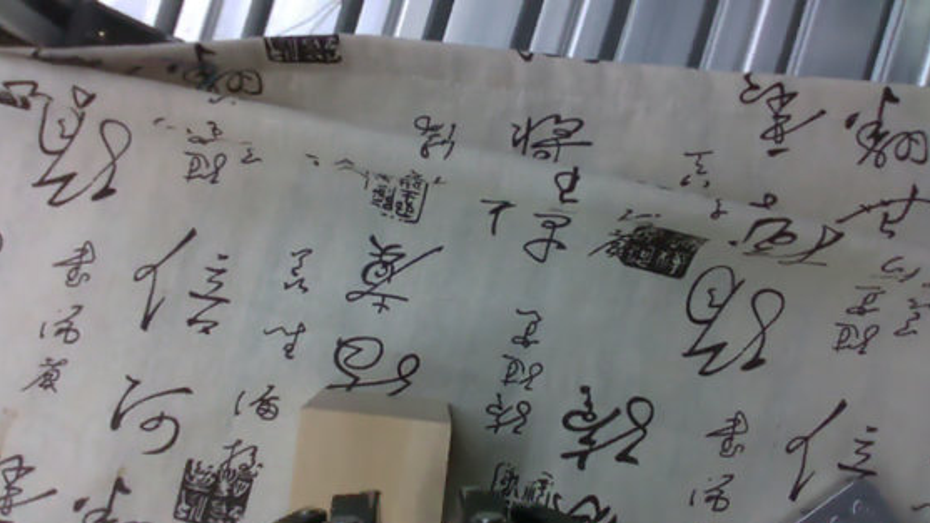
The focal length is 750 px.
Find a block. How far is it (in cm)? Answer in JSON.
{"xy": [376, 436], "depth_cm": 28.5}
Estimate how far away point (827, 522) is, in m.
0.332
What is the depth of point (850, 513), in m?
0.332
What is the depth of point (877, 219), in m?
0.343
